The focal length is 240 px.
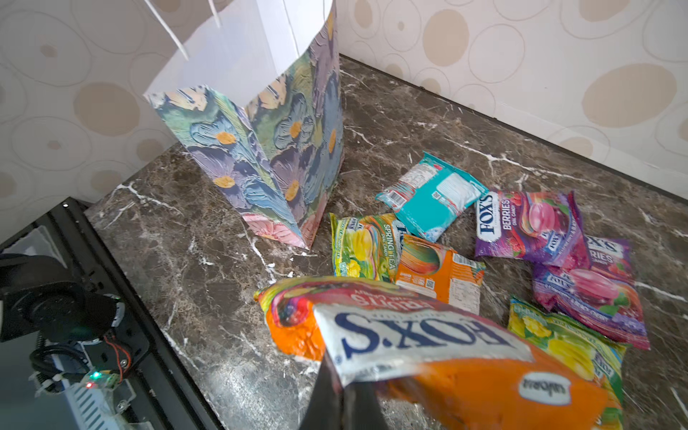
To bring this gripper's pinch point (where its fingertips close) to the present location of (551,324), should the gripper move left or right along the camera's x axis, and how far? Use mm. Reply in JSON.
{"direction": "right", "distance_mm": 278}

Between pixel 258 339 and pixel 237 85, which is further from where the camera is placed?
pixel 258 339

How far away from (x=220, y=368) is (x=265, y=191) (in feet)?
0.832

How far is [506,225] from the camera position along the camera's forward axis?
383 mm

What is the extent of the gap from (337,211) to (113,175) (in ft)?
1.798

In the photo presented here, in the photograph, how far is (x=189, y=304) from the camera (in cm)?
39.8

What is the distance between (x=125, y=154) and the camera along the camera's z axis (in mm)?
567

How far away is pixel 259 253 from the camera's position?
42.9 cm

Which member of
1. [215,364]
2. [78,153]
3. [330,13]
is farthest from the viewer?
[78,153]

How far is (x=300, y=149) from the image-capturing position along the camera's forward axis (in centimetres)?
28.5

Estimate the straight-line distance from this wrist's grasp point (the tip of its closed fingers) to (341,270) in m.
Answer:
0.274

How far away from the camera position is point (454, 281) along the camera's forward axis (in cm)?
35.0

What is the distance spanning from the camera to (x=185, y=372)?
0.355 metres

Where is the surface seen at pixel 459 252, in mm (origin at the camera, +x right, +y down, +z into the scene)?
(194, 62, 404)

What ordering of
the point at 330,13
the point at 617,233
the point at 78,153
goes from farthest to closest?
the point at 78,153 > the point at 617,233 > the point at 330,13

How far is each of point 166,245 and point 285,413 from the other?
346 mm

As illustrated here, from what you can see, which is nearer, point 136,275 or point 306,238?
point 306,238

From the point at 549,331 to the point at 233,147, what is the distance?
17.49 inches

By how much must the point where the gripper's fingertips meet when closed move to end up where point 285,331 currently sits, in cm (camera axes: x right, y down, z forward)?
(-2.2, -0.6, 0.2)

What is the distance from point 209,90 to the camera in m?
0.211

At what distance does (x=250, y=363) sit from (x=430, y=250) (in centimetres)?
30.9

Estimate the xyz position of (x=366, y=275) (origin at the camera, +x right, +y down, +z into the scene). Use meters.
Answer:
(0.034, 0.087, 0.363)

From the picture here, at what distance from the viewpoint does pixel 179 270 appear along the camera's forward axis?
427 mm

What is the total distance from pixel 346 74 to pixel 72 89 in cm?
57.5

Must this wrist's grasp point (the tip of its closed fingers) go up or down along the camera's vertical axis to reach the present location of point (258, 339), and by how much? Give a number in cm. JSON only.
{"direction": "down", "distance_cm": 12.8}

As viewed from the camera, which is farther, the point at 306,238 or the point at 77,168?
the point at 77,168

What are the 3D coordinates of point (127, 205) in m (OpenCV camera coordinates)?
(-0.456, -0.016, 0.506)
